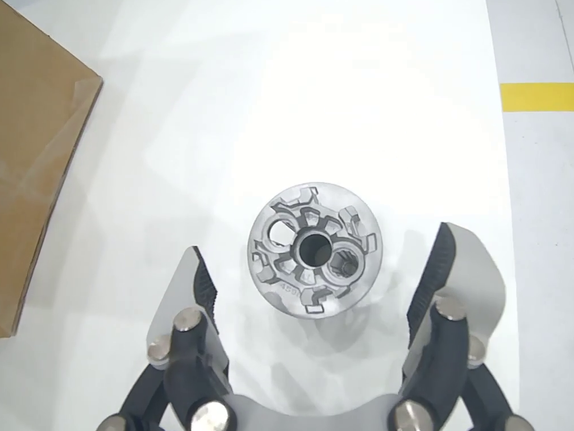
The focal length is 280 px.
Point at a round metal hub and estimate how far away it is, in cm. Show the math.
Pixel: (315, 243)
Opposite edges: (311, 183), (318, 317)
Apparent size = sqrt((318 - 311)**2 + (317 - 183)**2) = 134 px
Physical size ~ 5.3 cm
Distance from the camera = focal length * physical size / apparent size = 280 * 5.3 / 134 = 11.1 cm
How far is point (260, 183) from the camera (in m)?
0.186
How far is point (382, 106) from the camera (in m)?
0.181
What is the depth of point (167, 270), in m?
0.188
